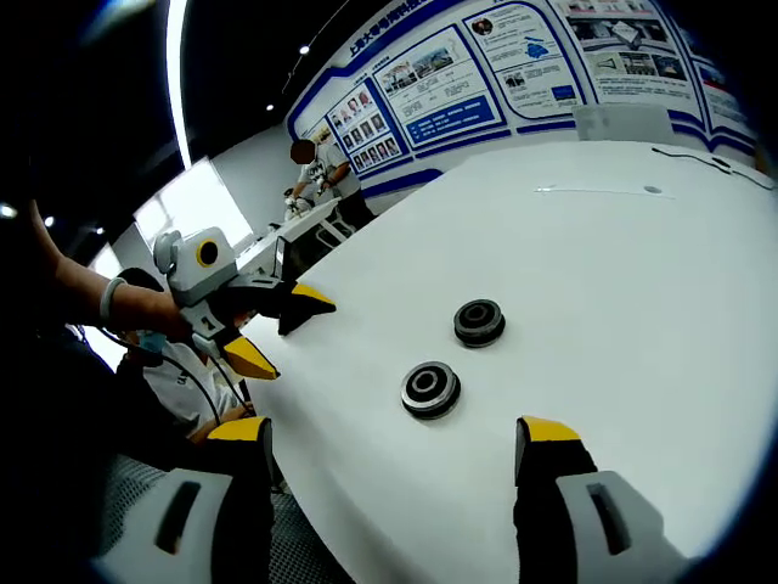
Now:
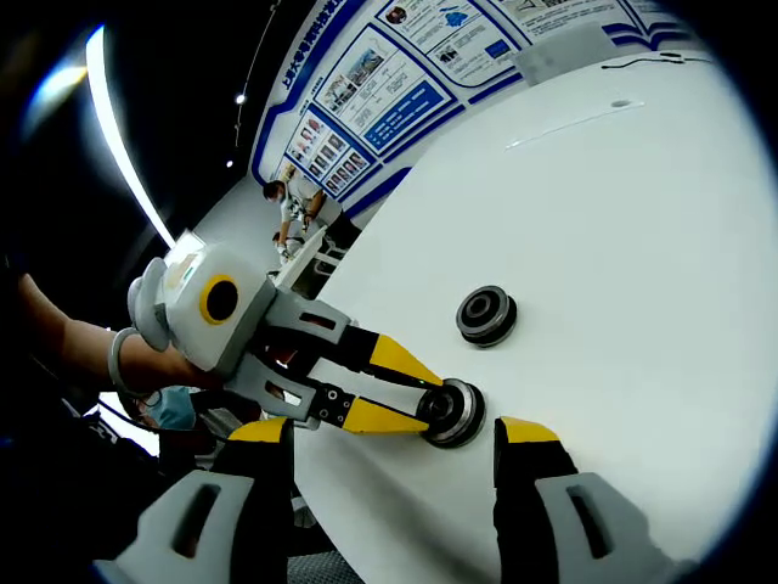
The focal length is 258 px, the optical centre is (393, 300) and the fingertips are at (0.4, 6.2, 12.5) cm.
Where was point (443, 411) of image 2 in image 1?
[425, 385]
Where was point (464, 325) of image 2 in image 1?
[460, 324]
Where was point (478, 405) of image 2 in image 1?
[455, 390]
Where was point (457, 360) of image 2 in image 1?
[445, 350]
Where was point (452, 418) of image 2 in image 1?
[432, 393]
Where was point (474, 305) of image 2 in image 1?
[472, 311]
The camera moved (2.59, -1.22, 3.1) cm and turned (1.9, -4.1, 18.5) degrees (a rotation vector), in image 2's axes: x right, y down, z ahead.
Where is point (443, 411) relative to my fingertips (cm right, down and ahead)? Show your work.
In image 1: (425, 385)
Lens distortion: too large to triangulate
Depth by eye ≈ 13.7 cm
Right of the camera ≈ 2.8 cm
Down from the camera ≈ 6.4 cm
Offset = (right, down, depth) − fingertips = (2.8, 6.4, 13.7) − (0.4, 6.2, 12.5) = (2.4, 0.2, 1.2) cm
Between the fingers? maybe
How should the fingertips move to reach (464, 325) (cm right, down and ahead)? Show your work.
In image 1: (460, 324)
Lens distortion: small
Without the rotation = (460, 324) rotated by (-1.9, 4.1, -18.5) degrees = (486, 307)
Shift in x = 486 − 464 = 22 px
Pixels from centre = 486 − 393 = 93 px
Depth = (focal length × move right − pixels from centre × move ahead) ÷ shift = (258 × 2.59 − 93 × 3.1) ÷ 22 = (668.22 − 288.3) ÷ 22 = 379.92 ÷ 22 = 17.3 cm
Right of the camera = (x − centre x) × depth ÷ focal length = (464 − 393) × 17.3 ÷ 258 = 4.8 cm
Down from the camera = (y − centre y) × depth ÷ focal length = (325 − 300) × 17.3 ÷ 258 = 1.7 cm
Offset = (right, down, depth) − fingertips = (4.8, 1.7, 17.3) − (0.4, 6.2, 12.5) = (4.4, -4.5, 4.8) cm
Between the fingers? no
